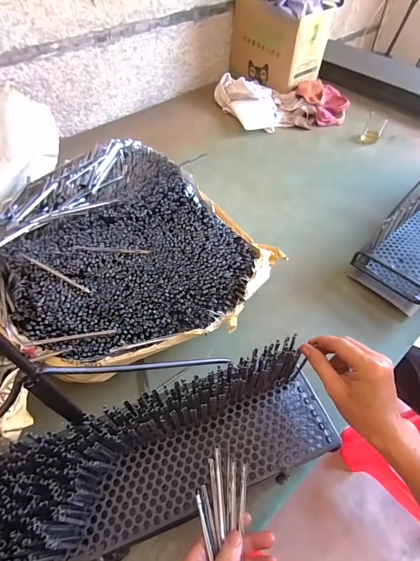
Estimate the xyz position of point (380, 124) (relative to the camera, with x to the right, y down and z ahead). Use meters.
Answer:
(0.532, -0.485, 0.982)

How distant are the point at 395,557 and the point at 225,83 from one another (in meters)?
1.547

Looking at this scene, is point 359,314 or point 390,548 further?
point 390,548

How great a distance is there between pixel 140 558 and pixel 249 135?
3.455ft

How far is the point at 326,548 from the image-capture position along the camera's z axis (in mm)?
847

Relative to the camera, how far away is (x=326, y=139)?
1.026 meters

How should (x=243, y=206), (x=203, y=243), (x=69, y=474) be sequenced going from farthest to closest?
(x=243, y=206), (x=203, y=243), (x=69, y=474)

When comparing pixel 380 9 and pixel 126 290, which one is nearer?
pixel 126 290

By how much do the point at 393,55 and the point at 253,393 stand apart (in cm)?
191.8

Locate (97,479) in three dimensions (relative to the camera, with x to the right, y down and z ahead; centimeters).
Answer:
(-13.4, 23.5, 35.5)

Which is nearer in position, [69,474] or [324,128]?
[69,474]

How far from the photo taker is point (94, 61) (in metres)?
0.938

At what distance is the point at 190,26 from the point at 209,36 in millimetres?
105

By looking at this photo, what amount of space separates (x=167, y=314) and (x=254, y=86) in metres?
0.917

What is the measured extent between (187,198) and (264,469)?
0.495 m

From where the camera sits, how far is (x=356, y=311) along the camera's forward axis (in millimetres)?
606

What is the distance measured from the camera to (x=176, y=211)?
62.6 cm

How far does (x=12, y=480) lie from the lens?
0.983ft

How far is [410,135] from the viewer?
1.055 metres

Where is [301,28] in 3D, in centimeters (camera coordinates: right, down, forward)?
(28.1, -76.9, 98.1)

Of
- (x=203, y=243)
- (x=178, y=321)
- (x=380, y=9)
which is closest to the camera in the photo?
(x=178, y=321)

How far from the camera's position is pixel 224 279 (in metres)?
0.539

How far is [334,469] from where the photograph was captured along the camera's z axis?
3.078 ft
